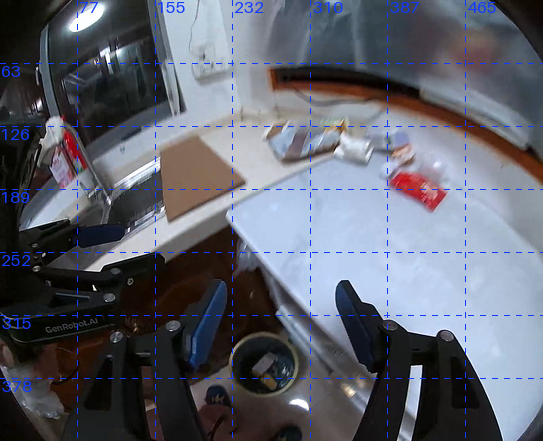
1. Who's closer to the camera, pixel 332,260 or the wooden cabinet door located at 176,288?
Pixel 332,260 is nearer.
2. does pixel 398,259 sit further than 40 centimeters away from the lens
No.
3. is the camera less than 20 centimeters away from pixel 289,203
No.
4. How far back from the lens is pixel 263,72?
The camera is 63 centimeters from pixel 263,72.
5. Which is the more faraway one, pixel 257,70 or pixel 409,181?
That's pixel 257,70.
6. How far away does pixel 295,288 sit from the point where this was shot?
Its depth is about 23 centimeters.
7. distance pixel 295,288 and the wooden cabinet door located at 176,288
Somewhere around 29 centimeters.
